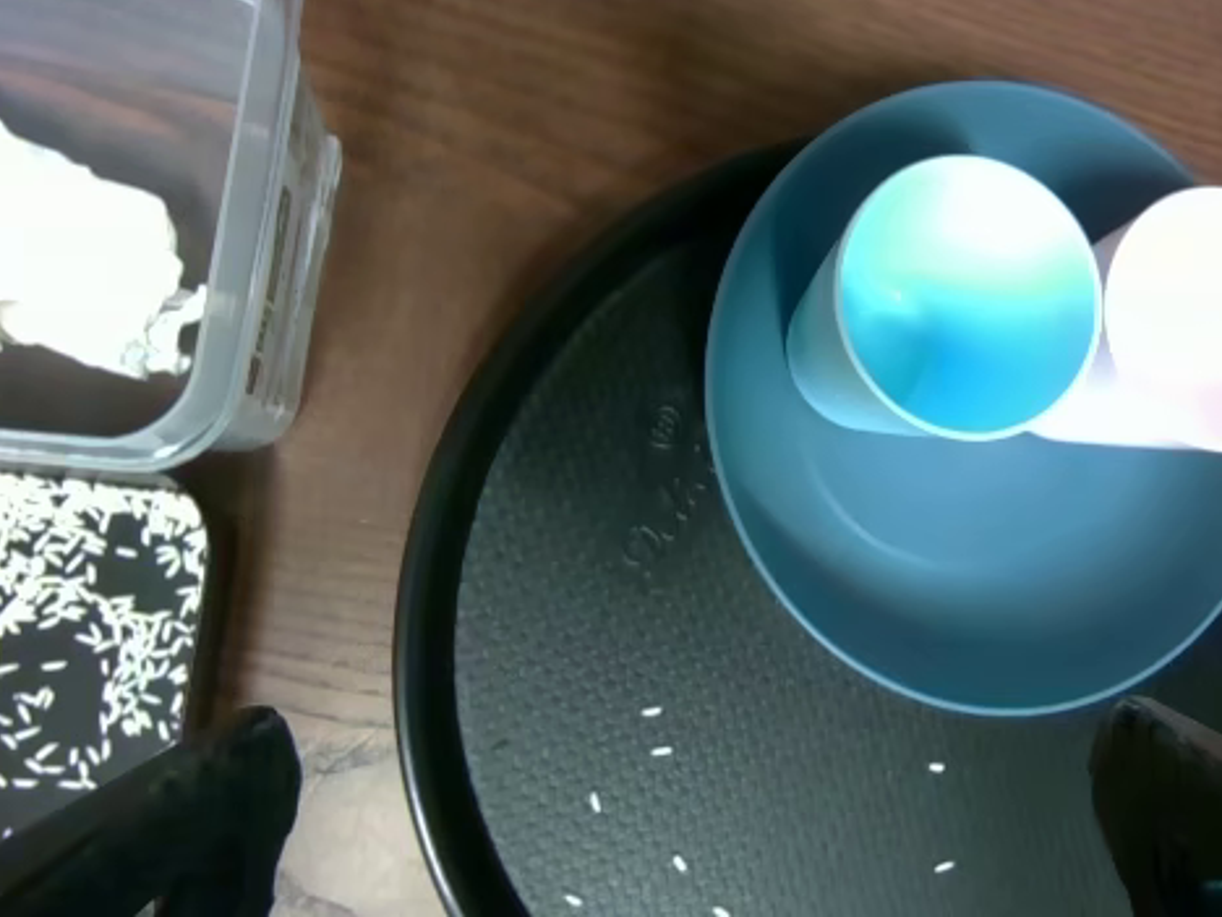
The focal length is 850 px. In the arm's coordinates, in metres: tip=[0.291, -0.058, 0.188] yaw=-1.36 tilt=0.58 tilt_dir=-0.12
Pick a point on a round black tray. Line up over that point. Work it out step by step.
Round black tray: at (839, 800)
Going straight down, the gripper lands at: (573, 601)
Gap right in the picture ≈ 0.093 m
Gap up in the picture ≈ -0.069 m
Picture right, in the arm's axes = (cos(yaw), sin(yaw)) = (cos(-1.36), sin(-1.36)) = (0.209, -0.978)
Picture up, in the arm's axes = (-sin(yaw), cos(yaw)) = (0.978, 0.209)
Move = gap right × picture right + gap up × picture up = 0.093 × (0.209, -0.978) + (-0.069) × (0.978, 0.209) = (-0.048, -0.105) m
Target = tip + move = (0.291, -0.058) + (-0.048, -0.105) = (0.243, -0.163) m
Length of the move = √((-0.048)² + (-0.105)²) = 0.115 m
Lined up before moving (within 0.02 m)? 0.115 ≥ 0.02, so no
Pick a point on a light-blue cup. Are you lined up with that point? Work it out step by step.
Light-blue cup: at (949, 314)
Going straight down, the gripper lands at: (573, 601)
Gap right in the picture ≈ 0.113 m
Gap up in the picture ≈ 0.093 m
Picture right, in the arm's axes = (cos(yaw), sin(yaw)) = (cos(-1.36), sin(-1.36)) = (0.209, -0.978)
Picture up, in the arm's axes = (-sin(yaw), cos(yaw)) = (0.978, 0.209)
Move = gap right × picture right + gap up × picture up = 0.113 × (0.209, -0.978) + 0.093 × (0.978, 0.209) = (0.115, -0.091) m
Target = tip + move = (0.291, -0.058) + (0.115, -0.091) = (0.406, -0.149) m
Length of the move = √(0.115² + (-0.091)²) = 0.147 m
Lined up (within 0.02 m)? 0.147 ≥ 0.02, so no
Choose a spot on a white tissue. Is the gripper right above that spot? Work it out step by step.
White tissue: at (56, 239)
Going straight down, the gripper lands at: (573, 601)
Gap right in the picture ≈ -0.150 m
Gap up in the picture ≈ 0.105 m
Picture right, in the arm's axes = (cos(yaw), sin(yaw)) = (cos(-1.36), sin(-1.36)) = (0.209, -0.978)
Picture up, in the arm's axes = (-sin(yaw), cos(yaw)) = (0.978, 0.209)
Move = gap right × picture right + gap up × picture up = -0.150 × (0.209, -0.978) + 0.105 × (0.978, 0.209) = (0.071, 0.169) m
Target = tip + move = (0.291, -0.058) + (0.071, 0.169) = (0.362, 0.111) m
Length of the move = √(0.071² + 0.169²) = 0.183 m
Lined up (within 0.02 m)? 0.183 ≥ 0.02, so no
